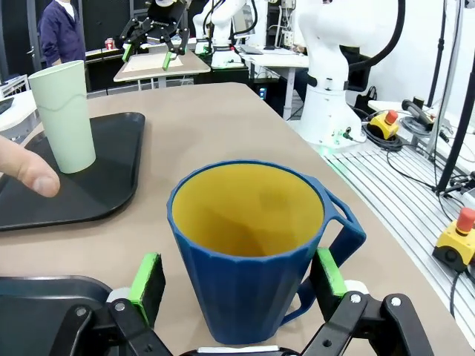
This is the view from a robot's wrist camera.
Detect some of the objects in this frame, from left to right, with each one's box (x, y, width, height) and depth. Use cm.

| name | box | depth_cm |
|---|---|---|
| black tray | [0, 113, 145, 118] | 31.6 |
| light green cup | [29, 61, 67, 113] | 28.5 |
| red soda can | [105, 38, 9, 12] | 319.9 |

